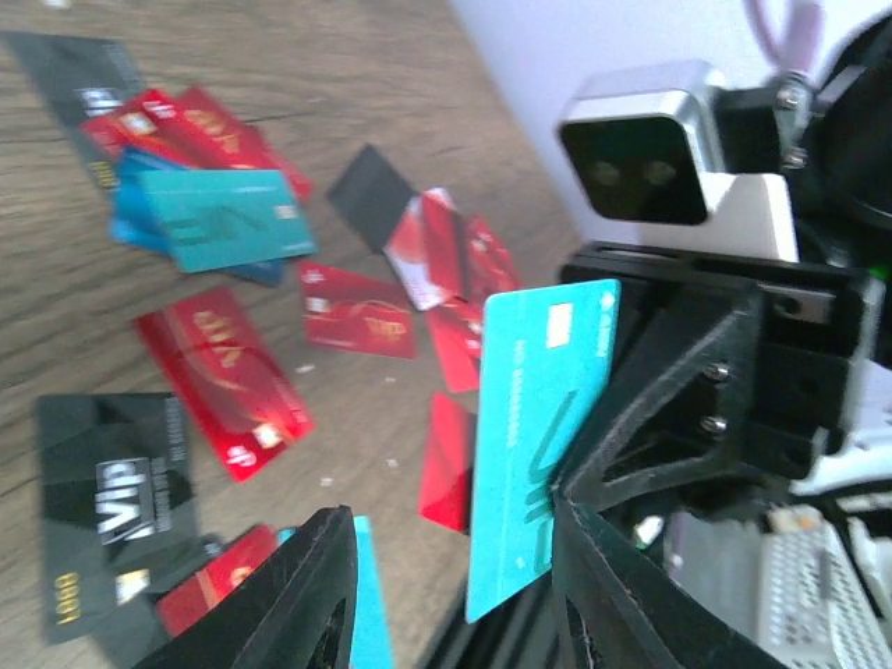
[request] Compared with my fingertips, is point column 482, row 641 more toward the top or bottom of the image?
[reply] bottom
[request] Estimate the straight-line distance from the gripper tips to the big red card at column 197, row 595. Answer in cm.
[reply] 16.7
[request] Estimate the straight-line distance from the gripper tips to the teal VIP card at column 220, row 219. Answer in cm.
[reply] 24.5
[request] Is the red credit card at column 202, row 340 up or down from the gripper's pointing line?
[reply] down
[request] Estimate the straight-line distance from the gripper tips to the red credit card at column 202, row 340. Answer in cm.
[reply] 20.1
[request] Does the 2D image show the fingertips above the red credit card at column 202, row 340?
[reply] no
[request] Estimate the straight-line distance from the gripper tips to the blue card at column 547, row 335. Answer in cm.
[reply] 5.8
